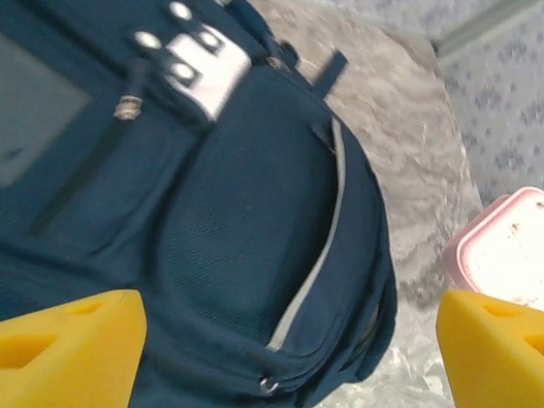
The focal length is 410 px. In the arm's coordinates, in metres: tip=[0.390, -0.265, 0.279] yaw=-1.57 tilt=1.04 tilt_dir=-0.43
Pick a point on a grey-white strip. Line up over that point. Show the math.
Grey-white strip: pixel (276, 343)
Spot straight below the gripper: (111, 338)
Error right in the image ≈ 0.103 m
Error up in the image ≈ 0.000 m
Image right, in the arm's axes = (cos(yaw), sin(yaw)) = (cos(-1.57), sin(-1.57)) = (0.001, -1.000)
Image up, in the arm's axes = (-sin(yaw), cos(yaw)) = (1.000, 0.001)
Move = error right × image right + error up × image up = 0.103 × (0.001, -1.000) + 0.000 × (1.000, 0.001) = (0.000, -0.103) m
New position = tip + move = (0.390, -0.265) + (0.000, -0.103) = (0.390, -0.368) m
Length of the move = √(0.000² + (-0.103)²) = 0.103 m
Already lined up (within 0.02 m)? 0.103 ≥ 0.02, so no
